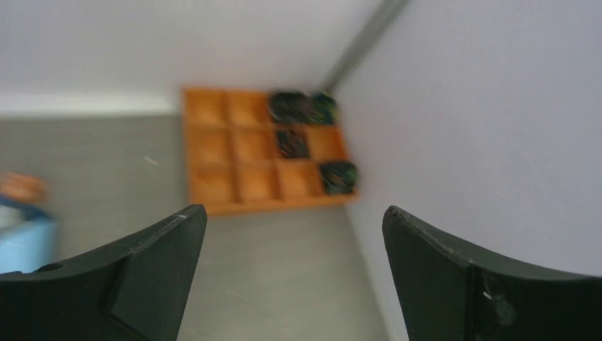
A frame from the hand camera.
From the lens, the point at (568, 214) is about 363 mm away.
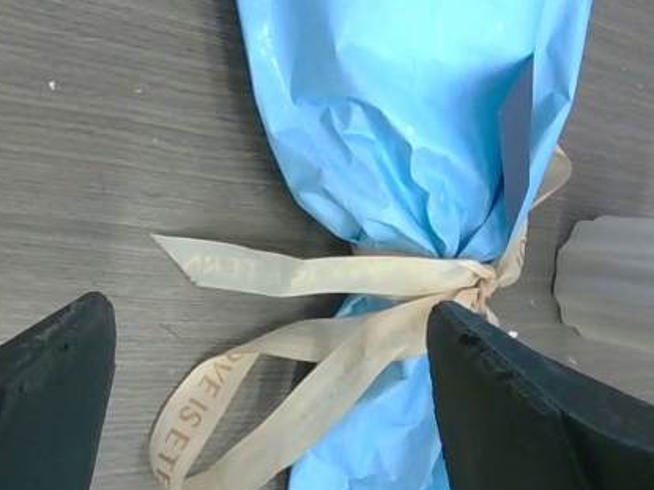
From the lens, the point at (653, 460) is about 62 mm away.
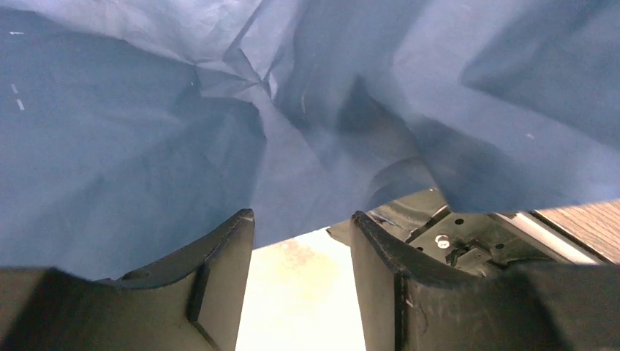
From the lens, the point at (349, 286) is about 309 mm away.
